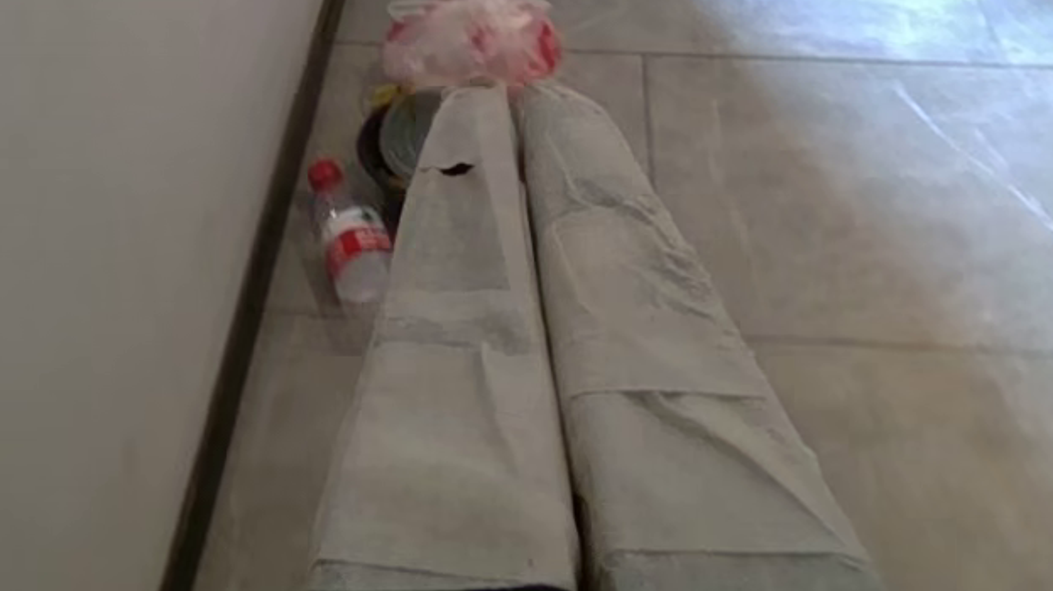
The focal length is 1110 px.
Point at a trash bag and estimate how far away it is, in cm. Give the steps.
Position in the image: (472, 32)
Edges: (391, 28), (549, 19)
Size in pixels = √((549 - 391)² + (28 - 19)²) = 158 px
Physical size ≈ 17.0 cm
Distance from the camera = focal length · physical size / size in pixels = 1110 · 17.0 / 158 = 119.4 cm
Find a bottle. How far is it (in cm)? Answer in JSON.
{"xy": [352, 232], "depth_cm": 99.1}
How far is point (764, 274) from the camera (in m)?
1.018
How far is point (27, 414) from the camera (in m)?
0.556
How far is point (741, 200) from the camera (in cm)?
109.0
